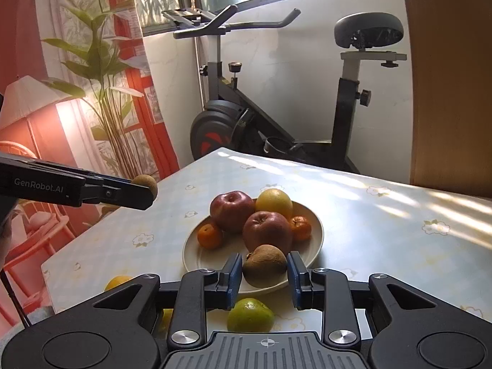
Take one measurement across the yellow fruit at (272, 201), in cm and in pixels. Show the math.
Real span: about 5.2 cm
Opposite edges: (258, 197), (292, 207)
Span in pixels = sqrt((292 - 258)^2 + (207 - 197)^2) = 35 px
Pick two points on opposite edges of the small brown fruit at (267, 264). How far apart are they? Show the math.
Real span: about 2.4 cm
Opposite edges: (246, 280), (283, 253)
Span in pixels = sqrt((283 - 246)^2 + (280 - 253)^2) = 46 px
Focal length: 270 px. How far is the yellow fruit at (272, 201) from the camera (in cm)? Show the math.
Distance from the camera = focal length * real span / span in pixels = 270 * 5.2 / 35 = 40.1 cm
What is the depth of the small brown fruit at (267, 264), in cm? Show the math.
Distance from the camera = focal length * real span / span in pixels = 270 * 2.4 / 46 = 14.1 cm
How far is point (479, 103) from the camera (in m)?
0.322
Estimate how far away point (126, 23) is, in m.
0.715
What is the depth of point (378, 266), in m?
0.308
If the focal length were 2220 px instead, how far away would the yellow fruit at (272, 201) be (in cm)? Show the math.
Distance from the camera = focal length * real span / span in pixels = 2220 * 5.2 / 35 = 329.8 cm
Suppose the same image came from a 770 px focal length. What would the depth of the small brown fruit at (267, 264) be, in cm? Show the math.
Distance from the camera = focal length * real span / span in pixels = 770 * 2.4 / 46 = 40.2 cm
